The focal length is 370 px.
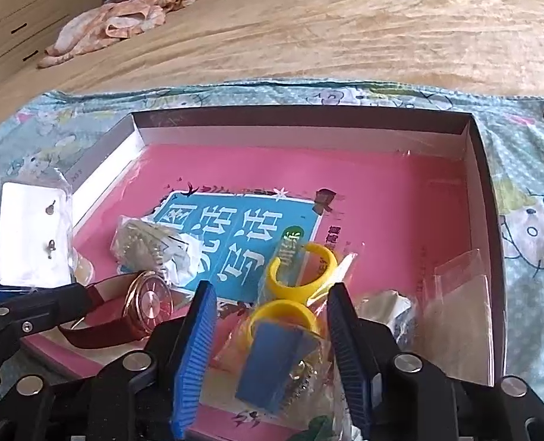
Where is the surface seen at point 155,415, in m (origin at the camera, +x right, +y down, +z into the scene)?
(-0.024, 0.041, 0.065)

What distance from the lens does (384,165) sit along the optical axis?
9.90 inches

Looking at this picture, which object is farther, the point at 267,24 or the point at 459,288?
the point at 267,24

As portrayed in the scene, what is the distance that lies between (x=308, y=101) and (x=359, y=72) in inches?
3.38

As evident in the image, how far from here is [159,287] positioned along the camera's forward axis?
186 mm

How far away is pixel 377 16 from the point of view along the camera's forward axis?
1.695 feet

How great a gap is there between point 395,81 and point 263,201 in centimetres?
21.0

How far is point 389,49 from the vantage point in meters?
0.415

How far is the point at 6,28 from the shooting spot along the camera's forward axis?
5.056 ft

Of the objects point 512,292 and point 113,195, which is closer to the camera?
point 512,292

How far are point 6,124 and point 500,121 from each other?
0.723 meters

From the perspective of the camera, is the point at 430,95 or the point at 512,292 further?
the point at 430,95

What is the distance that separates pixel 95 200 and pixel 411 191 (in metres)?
0.257

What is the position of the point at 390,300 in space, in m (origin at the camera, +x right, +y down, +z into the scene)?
(0.050, 0.034, 0.145)

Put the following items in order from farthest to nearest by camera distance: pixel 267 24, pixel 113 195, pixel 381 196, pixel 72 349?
1. pixel 267 24
2. pixel 113 195
3. pixel 381 196
4. pixel 72 349

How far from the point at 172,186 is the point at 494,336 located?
0.247 m

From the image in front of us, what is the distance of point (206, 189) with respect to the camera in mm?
275

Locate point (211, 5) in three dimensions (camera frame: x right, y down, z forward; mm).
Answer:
(-166, -589, 869)

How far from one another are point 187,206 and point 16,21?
92.36 inches

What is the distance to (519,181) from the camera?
0.217m

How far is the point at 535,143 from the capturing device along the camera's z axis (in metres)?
0.233

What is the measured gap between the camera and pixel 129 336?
170mm

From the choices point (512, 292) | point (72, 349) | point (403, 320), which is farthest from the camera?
point (72, 349)
